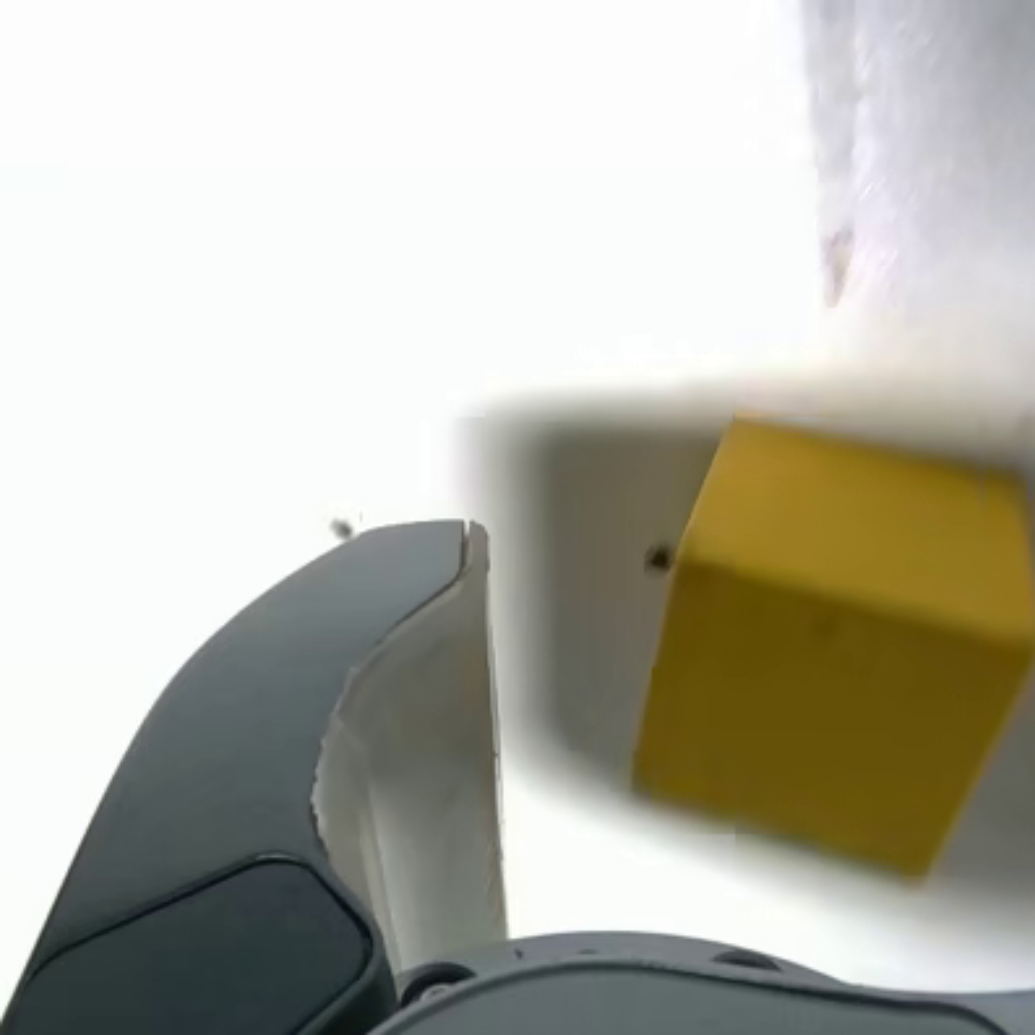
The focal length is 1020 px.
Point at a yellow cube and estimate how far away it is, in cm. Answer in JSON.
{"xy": [853, 619], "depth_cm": 11.4}
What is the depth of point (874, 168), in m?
0.12
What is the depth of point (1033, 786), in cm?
16.3
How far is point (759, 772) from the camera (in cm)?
12.8
